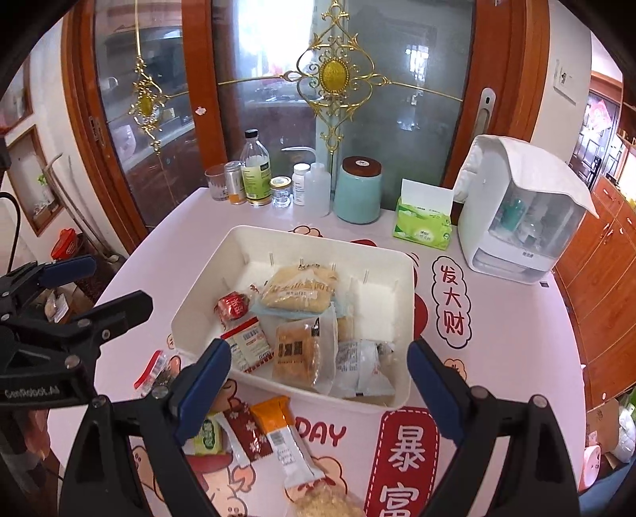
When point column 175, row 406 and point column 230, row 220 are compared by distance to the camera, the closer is point column 175, row 406.
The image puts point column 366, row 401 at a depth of 27 centimeters.
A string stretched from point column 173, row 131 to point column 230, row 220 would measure 43 centimeters.
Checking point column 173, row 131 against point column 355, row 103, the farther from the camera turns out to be point column 173, row 131.
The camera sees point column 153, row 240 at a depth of 52 centimeters.
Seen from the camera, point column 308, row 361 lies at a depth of 27 centimeters.
